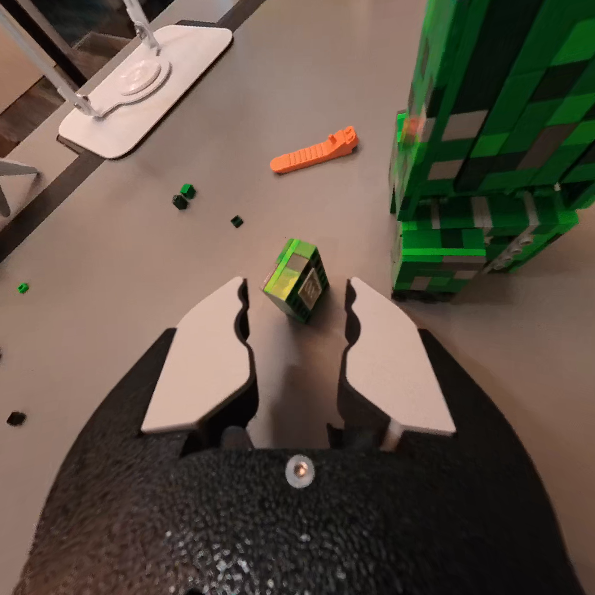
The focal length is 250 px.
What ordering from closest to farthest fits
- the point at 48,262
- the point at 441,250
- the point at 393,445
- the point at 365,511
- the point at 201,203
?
the point at 365,511, the point at 393,445, the point at 441,250, the point at 201,203, the point at 48,262

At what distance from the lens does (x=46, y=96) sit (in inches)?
88.10

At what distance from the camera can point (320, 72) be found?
24.8 cm

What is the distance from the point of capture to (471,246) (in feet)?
0.34

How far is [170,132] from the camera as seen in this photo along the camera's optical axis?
0.28 meters

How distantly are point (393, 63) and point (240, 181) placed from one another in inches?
6.95

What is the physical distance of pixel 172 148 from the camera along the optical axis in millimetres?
264

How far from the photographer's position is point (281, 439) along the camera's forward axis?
14.1 cm

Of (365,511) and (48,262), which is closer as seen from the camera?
(365,511)

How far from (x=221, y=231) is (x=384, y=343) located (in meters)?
0.17

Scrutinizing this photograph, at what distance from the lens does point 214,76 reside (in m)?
0.29

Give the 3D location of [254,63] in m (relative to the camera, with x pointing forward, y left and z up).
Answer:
(0.283, 0.049, 0.265)

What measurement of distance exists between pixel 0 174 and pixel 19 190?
36mm

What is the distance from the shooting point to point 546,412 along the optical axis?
4.63 inches

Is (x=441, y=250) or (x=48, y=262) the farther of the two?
(x=48, y=262)

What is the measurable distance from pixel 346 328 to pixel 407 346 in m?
0.03

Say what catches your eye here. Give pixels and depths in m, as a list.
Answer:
- small green brick block (296, 280): 0.120 m
- grey table (225, 96): 0.274 m

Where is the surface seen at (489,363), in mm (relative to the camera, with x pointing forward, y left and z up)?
(130, -100, -34)
